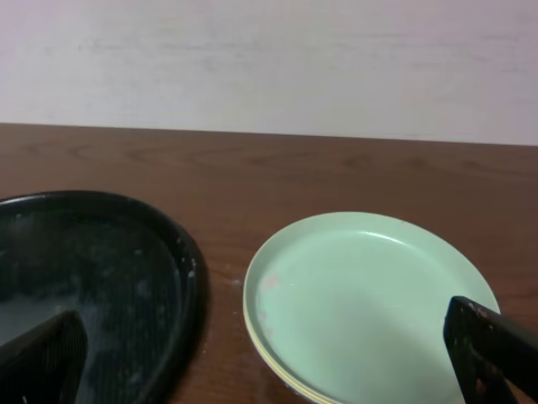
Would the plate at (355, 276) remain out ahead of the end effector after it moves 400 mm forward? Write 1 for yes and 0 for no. 0
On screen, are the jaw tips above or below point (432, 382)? above
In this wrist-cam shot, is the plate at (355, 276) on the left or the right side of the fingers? right
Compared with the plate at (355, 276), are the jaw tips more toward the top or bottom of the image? bottom
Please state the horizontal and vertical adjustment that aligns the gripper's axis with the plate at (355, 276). 87 mm to the right, then 121 mm down
